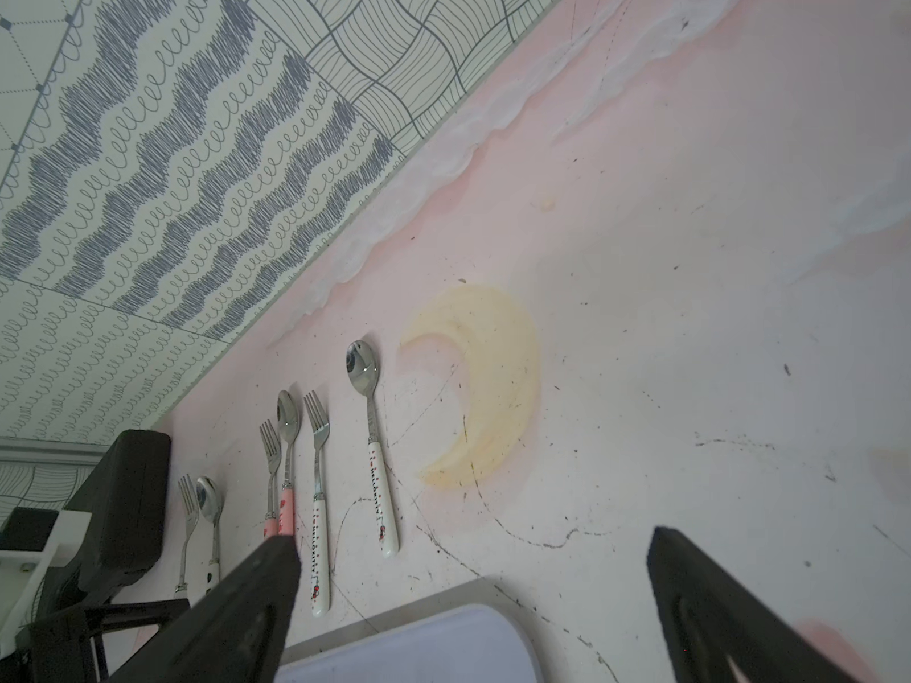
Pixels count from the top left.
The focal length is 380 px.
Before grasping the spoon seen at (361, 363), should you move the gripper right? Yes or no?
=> No
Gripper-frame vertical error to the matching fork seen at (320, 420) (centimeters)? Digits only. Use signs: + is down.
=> 15.8
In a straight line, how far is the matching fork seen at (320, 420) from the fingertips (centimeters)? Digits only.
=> 33.0
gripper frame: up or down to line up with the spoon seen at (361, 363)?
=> down
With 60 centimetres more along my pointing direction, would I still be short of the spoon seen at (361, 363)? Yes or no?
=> No
